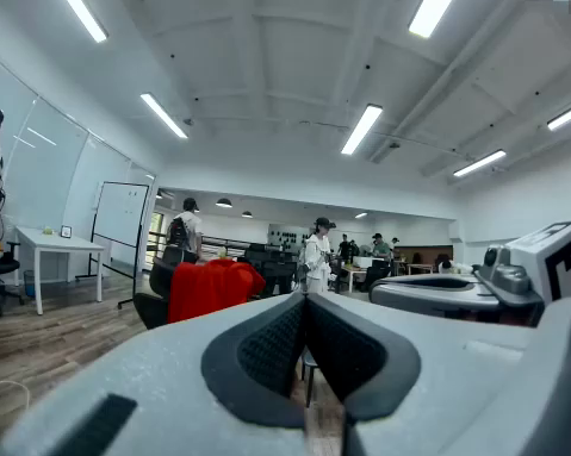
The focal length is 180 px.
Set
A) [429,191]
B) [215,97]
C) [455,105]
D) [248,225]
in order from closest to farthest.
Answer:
[455,105], [215,97], [429,191], [248,225]

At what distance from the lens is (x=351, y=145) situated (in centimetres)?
273.7

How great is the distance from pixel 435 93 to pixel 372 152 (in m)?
2.330

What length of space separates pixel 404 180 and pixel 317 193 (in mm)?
2664

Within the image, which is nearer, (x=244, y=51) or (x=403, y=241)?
(x=244, y=51)

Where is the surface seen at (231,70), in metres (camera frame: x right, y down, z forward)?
(-1.038, -2.757, 2.467)

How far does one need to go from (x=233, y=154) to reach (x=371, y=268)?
4.406 meters

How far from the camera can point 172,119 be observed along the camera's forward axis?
2.555 meters

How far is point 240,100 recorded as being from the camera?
324.0 cm

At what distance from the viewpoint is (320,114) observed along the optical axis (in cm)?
341.7

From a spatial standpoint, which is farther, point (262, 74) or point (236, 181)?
point (236, 181)

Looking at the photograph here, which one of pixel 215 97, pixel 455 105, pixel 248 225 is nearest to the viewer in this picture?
pixel 455 105

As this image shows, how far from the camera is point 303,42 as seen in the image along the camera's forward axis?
1.814 metres

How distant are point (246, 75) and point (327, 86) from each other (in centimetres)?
149.3

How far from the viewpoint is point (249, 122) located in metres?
3.972

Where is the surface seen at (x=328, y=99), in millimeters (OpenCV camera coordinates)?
(801, -2512, 2913)

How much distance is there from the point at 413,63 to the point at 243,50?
105.57 inches

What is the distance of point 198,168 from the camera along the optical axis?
447.9 cm

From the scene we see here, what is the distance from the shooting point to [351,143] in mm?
2659

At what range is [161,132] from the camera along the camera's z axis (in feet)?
12.673

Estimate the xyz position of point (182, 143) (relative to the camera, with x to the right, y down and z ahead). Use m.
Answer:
(-3.019, -2.356, 4.542)

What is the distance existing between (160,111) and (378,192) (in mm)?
5130

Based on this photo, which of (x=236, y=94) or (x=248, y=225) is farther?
(x=248, y=225)
